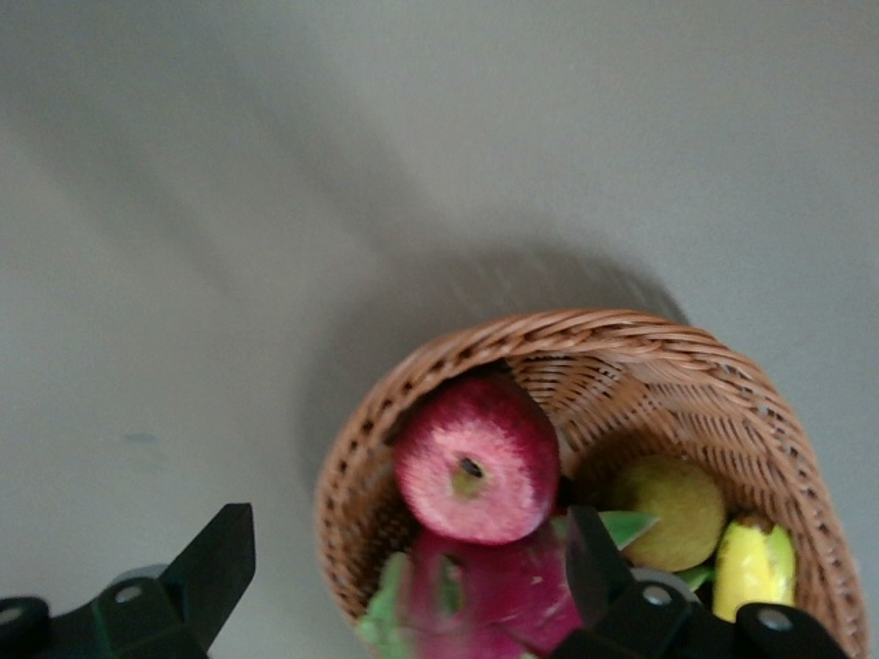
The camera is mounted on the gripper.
From the fingertips, the distance to the apple at <475, 461> comes to 2.5 inches.
